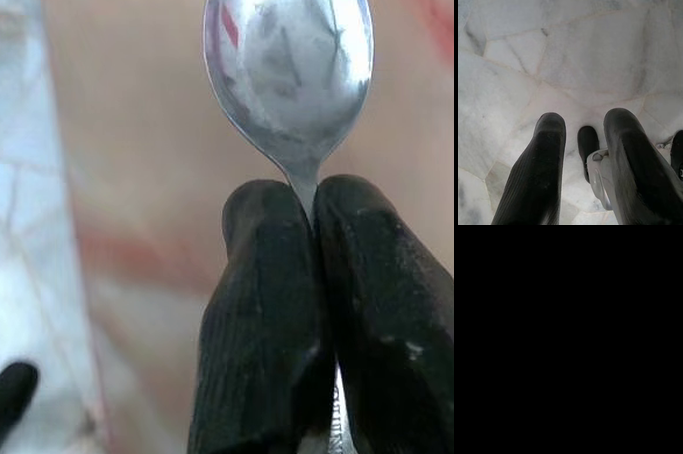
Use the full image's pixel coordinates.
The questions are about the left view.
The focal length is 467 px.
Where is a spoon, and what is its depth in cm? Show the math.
Pixel: (287, 47)
Edge pixels: (209, 81), (369, 81)
Apparent span = 369 - 209 = 160 px
Physical span ~ 3.8 cm
Depth = focal length * physical span / apparent span = 467 * 3.8 / 160 = 11.1 cm
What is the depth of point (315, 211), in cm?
8.9
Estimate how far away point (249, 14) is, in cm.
10.4
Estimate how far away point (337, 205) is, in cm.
7.9
